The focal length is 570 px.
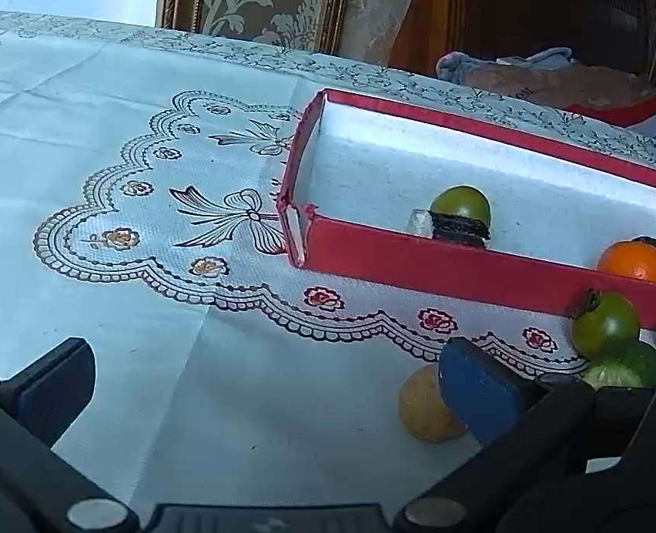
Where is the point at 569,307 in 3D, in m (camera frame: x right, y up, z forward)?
(0.123, -0.023, 0.276)

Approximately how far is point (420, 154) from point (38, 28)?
474mm

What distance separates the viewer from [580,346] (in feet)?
0.825

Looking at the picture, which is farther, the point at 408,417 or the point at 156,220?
the point at 156,220

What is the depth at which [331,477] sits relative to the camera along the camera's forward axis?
0.173 metres

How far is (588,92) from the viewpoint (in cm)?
137.6

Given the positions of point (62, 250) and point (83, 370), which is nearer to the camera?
point (83, 370)

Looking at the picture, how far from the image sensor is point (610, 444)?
88mm

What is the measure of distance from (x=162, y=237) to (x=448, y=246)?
134 millimetres

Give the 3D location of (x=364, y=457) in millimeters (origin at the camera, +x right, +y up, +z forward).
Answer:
(13, -63, 183)

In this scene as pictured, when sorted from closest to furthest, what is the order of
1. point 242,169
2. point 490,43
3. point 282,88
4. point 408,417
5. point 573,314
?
point 408,417 → point 573,314 → point 242,169 → point 282,88 → point 490,43

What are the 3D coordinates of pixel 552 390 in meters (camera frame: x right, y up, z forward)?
(0.043, -0.024, 0.103)

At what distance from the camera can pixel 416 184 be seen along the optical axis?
378 millimetres

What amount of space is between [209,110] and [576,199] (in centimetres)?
29.4

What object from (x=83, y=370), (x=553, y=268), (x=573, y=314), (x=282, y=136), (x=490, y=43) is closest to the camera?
(x=83, y=370)

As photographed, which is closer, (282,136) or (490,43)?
(282,136)

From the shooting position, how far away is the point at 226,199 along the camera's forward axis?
1.024 feet

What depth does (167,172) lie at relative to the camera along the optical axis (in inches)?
12.76

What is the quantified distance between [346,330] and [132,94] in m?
0.290

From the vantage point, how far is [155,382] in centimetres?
18.9

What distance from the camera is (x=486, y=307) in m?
0.276

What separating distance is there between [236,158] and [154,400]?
0.213 m

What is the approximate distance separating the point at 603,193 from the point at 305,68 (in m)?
0.337
